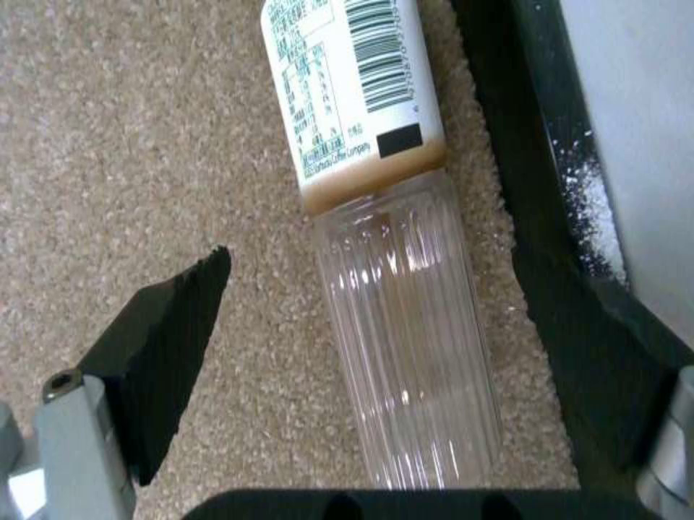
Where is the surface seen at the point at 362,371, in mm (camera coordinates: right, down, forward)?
(5, 29, 124)

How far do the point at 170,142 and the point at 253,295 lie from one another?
0.065m

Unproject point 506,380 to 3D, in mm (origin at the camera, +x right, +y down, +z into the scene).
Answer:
(74, 41, 163)

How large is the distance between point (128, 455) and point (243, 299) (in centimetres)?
9.3

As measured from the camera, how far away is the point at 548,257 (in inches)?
4.27

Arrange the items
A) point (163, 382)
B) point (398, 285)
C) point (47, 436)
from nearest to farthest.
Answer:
point (47, 436)
point (163, 382)
point (398, 285)

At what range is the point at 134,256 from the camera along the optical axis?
170mm

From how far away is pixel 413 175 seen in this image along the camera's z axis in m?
0.108

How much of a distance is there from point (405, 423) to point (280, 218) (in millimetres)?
86

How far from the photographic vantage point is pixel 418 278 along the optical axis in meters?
0.118

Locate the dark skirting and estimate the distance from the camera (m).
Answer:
(535,238), 0.129 m

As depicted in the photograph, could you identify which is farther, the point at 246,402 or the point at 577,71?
the point at 246,402

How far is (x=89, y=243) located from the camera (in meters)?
0.171

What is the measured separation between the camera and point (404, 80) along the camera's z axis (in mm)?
105

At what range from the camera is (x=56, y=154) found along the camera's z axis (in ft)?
0.550

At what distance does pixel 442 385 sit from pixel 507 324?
0.173 ft

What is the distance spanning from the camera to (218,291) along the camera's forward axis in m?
0.123
